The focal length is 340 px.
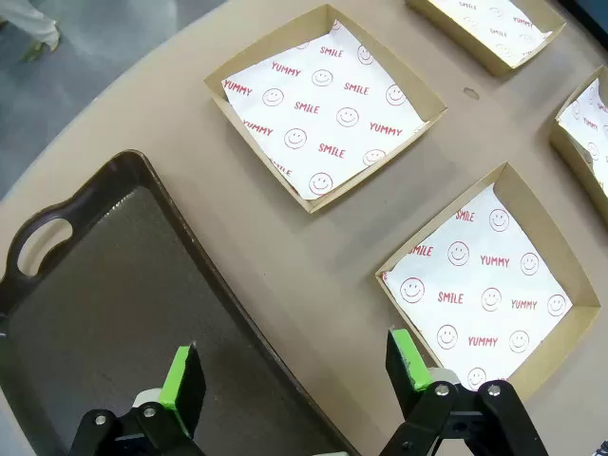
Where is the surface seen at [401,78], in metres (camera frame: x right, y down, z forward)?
(0.078, -0.122, 0.246)

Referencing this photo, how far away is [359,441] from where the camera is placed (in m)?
0.219

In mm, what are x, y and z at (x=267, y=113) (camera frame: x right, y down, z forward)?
(-29, -97, 268)

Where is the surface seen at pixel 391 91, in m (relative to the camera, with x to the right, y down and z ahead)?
(0.072, -0.115, 0.258)

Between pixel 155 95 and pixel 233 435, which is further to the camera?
pixel 155 95

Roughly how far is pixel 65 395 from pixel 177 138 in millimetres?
265

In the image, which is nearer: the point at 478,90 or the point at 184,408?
the point at 184,408

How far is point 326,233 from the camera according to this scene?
0.817ft

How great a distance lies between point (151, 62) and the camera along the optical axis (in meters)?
0.297

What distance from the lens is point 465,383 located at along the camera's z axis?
21.8cm

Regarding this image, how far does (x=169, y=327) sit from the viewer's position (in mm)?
244

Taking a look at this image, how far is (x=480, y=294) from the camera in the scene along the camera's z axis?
0.229 metres

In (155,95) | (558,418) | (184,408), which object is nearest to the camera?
(184,408)

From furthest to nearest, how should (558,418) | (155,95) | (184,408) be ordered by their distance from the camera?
(155,95) → (558,418) → (184,408)

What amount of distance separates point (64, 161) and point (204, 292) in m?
0.212

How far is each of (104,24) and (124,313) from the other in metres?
1.584

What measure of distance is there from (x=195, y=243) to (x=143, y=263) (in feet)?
0.205

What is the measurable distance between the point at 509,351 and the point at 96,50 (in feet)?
5.491

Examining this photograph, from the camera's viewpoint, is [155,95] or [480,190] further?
[155,95]

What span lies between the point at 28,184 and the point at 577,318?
0.543m

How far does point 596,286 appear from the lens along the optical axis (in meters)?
0.218

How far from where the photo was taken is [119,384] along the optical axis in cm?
24.0

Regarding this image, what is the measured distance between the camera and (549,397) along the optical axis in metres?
0.208
